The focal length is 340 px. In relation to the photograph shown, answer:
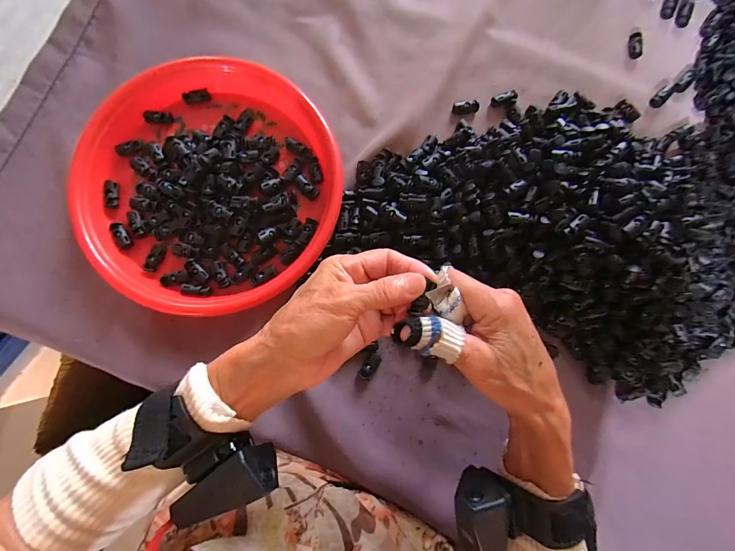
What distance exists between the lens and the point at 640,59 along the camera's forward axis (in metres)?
0.391

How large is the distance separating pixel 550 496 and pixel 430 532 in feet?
0.458

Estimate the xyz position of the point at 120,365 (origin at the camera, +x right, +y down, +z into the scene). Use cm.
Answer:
(-24.0, 8.8, 32.7)

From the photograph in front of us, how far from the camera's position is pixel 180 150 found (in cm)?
33.8

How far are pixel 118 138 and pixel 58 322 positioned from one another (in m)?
0.194

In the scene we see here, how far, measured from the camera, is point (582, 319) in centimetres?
33.0

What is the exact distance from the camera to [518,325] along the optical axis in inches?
8.42

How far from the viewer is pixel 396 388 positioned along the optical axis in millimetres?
339

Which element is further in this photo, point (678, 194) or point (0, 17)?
point (0, 17)

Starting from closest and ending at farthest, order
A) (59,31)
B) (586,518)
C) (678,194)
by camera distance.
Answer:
(586,518) < (678,194) < (59,31)

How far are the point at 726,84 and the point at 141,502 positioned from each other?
2.201ft

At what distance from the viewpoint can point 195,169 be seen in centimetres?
32.6

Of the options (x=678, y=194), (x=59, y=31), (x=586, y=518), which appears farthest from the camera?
(x=59, y=31)

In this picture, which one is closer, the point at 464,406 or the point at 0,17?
the point at 464,406

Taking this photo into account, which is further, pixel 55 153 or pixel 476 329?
pixel 55 153

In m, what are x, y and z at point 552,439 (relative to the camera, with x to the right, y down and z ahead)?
(0.119, 0.106, 0.218)

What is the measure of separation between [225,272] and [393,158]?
0.688 ft

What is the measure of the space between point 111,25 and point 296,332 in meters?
0.419

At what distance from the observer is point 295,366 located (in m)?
0.212

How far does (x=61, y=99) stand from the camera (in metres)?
0.362

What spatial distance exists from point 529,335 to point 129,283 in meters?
0.347

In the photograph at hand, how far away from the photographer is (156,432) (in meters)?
0.199

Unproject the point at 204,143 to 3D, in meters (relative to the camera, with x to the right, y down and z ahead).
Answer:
(-0.167, -0.135, 0.345)
